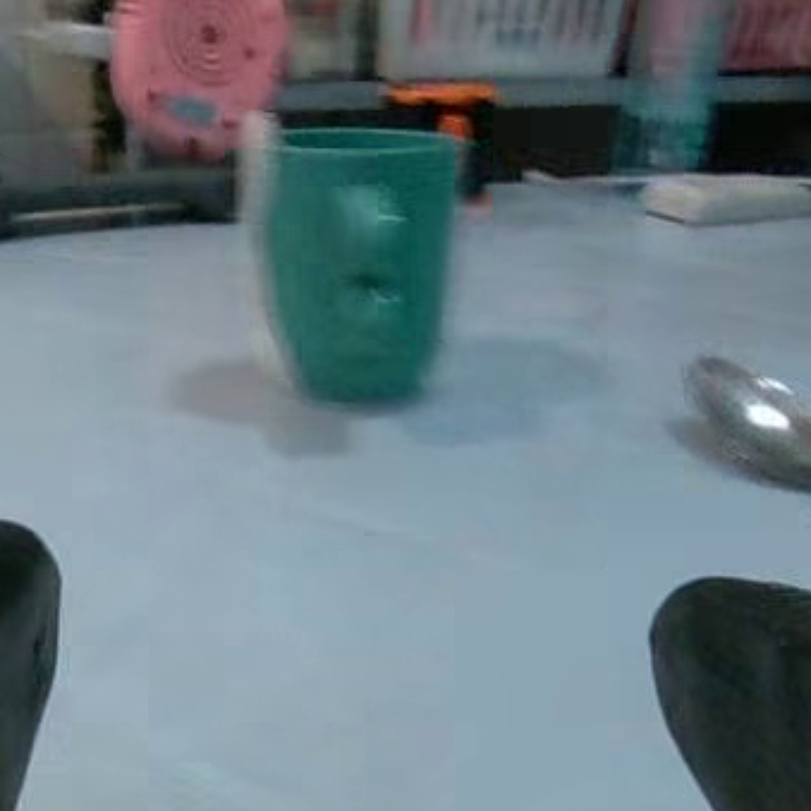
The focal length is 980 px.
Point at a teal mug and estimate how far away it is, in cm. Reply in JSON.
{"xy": [362, 254], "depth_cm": 32.4}
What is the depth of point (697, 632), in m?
0.098
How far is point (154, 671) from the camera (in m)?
0.231
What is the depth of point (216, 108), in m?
0.731
